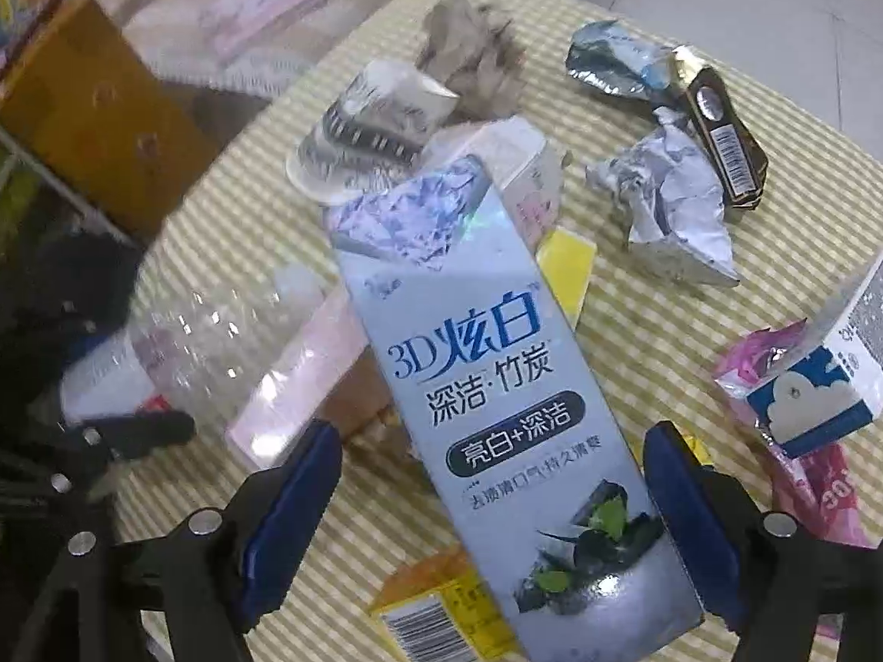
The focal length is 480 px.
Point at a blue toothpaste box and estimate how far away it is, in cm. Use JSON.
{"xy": [510, 421], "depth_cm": 9.9}
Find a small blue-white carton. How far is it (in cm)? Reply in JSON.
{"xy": [834, 380], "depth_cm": 12.7}
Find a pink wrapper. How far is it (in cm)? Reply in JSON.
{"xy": [813, 487], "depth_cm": 14.7}
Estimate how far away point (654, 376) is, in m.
0.20
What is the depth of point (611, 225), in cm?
22.9
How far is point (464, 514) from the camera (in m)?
0.10
